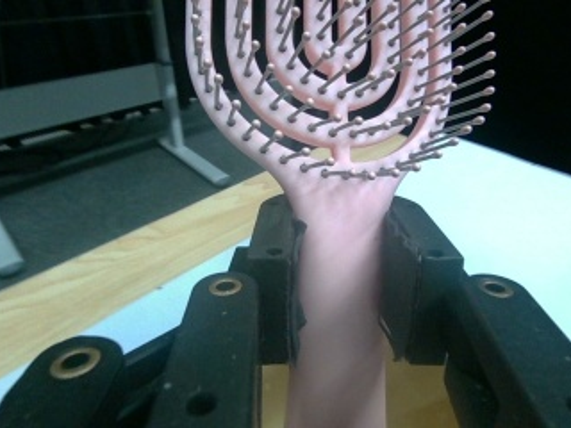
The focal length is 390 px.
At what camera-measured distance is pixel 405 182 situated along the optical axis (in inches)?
15.46

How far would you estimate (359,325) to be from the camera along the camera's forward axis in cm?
9.2

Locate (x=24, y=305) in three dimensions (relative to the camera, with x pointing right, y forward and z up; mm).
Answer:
(-189, 286, -67)

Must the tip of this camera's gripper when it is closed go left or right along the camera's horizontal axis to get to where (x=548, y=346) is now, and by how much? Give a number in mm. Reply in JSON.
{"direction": "right", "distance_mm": 24}

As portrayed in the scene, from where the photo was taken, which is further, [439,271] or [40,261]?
[40,261]

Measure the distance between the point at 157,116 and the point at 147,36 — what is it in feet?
1.94

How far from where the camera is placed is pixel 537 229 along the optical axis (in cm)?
33.2

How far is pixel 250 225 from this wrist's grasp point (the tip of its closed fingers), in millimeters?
253

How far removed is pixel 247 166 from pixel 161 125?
633 millimetres

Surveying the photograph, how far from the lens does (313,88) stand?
8.9 centimetres

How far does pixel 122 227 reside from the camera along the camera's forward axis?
4.508 ft

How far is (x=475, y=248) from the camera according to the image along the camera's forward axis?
0.31 meters

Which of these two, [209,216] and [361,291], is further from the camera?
[209,216]

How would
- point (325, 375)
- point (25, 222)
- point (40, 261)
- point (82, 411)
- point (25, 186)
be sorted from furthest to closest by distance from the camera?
point (25, 186) > point (25, 222) > point (40, 261) > point (325, 375) > point (82, 411)

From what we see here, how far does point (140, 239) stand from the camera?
1.142 feet

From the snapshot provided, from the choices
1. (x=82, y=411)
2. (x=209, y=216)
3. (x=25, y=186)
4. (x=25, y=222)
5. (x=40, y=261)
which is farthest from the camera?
(x=25, y=186)

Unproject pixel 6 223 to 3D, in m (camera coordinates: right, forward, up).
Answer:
(-0.972, 1.384, -0.034)

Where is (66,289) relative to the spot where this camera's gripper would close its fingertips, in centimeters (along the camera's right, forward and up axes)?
(-18.0, 18.6, -5.0)

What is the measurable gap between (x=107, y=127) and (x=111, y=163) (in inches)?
15.60

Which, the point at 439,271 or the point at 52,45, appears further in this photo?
the point at 52,45

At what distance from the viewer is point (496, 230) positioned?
12.94 inches

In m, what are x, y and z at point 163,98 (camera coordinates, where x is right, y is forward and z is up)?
(-0.516, 1.663, 0.488)

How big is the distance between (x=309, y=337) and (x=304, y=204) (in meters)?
0.03

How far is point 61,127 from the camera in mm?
1630

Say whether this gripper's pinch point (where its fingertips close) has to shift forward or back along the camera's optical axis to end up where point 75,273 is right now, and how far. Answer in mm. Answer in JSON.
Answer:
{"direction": "forward", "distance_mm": 199}

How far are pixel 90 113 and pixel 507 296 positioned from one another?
5.605ft

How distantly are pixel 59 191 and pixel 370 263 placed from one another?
5.612ft
